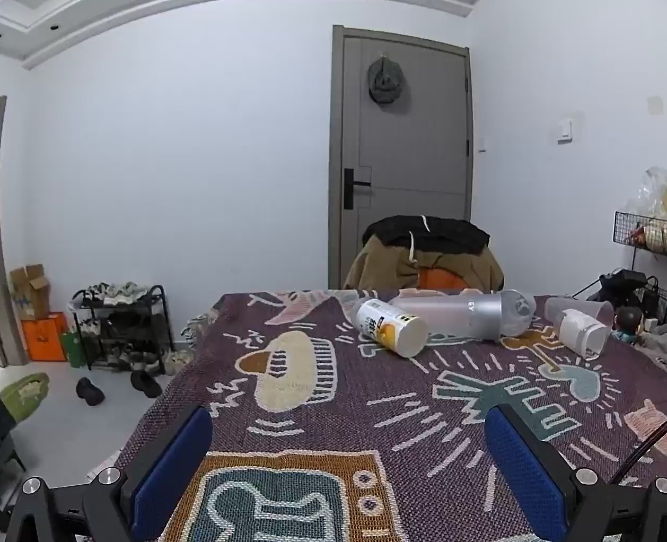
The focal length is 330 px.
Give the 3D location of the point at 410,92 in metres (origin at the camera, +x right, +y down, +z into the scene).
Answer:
(0.445, -1.091, 1.719)

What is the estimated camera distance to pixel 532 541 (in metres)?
0.145

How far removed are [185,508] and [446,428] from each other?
26.4cm

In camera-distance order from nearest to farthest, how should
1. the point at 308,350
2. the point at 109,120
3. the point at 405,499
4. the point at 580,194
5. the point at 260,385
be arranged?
the point at 405,499, the point at 260,385, the point at 308,350, the point at 580,194, the point at 109,120

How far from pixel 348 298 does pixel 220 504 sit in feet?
1.537

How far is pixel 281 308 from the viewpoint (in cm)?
61.5

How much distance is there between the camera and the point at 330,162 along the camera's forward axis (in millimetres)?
1779

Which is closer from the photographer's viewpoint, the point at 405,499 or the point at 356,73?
the point at 405,499

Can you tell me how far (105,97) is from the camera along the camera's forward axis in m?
1.499

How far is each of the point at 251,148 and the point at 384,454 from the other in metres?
1.770

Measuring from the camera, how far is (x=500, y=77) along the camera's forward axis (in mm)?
1410

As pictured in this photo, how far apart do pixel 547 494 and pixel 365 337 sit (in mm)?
480

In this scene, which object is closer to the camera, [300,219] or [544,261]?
[544,261]

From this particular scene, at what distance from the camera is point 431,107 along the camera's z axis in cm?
175.2

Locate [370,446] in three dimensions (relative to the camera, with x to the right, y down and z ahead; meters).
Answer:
(0.035, 0.165, 0.277)

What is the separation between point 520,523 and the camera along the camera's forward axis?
0.165m

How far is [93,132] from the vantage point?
154.0 centimetres

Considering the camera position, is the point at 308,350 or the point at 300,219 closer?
the point at 308,350

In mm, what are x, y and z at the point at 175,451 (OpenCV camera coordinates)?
(-45, 48, 73)

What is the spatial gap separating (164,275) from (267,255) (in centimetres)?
66.1

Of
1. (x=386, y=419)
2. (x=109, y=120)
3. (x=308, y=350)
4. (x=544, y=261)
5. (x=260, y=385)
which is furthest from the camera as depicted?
(x=109, y=120)

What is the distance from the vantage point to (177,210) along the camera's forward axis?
174.2cm

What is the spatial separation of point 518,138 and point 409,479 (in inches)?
64.88
